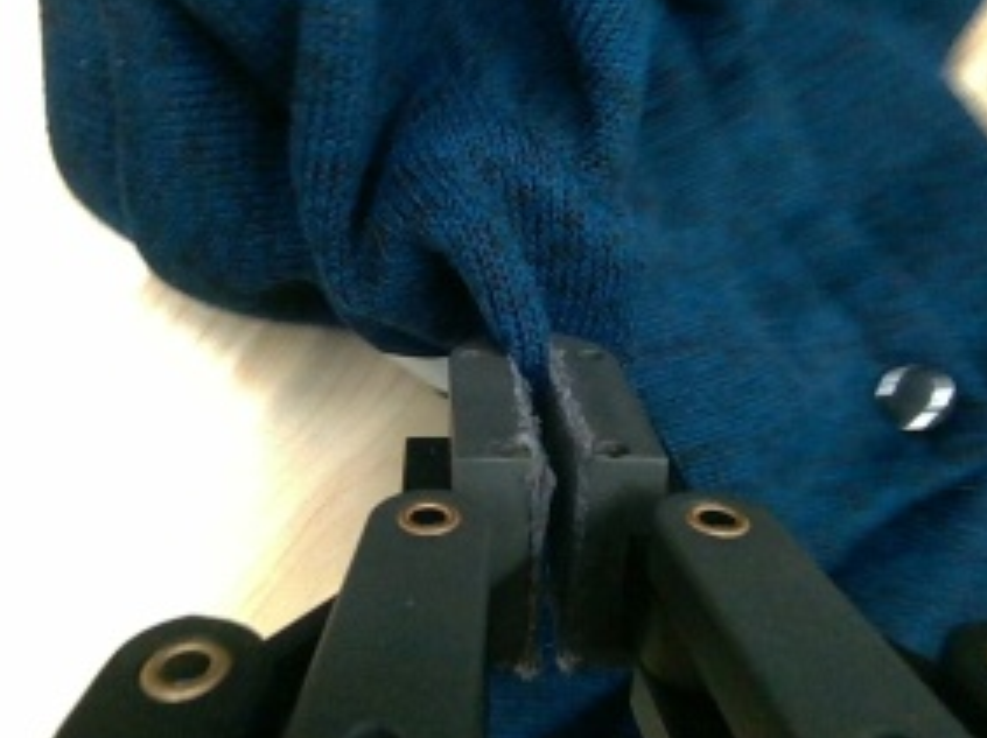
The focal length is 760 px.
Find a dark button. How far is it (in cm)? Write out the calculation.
Position in the image: (915, 393)
Endpoints: (894, 416), (938, 371)
Apparent size = √((938 − 894)² + (416 − 371)²) = 63 px
Real size ≈ 1.4 cm
Distance from the camera = focal length × real size / apparent size = 760 × 1.4 / 63 = 16.9 cm
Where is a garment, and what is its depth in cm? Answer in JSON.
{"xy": [614, 138], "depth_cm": 9.4}
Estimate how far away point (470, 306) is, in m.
0.104
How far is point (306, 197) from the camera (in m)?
0.093
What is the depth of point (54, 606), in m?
0.143
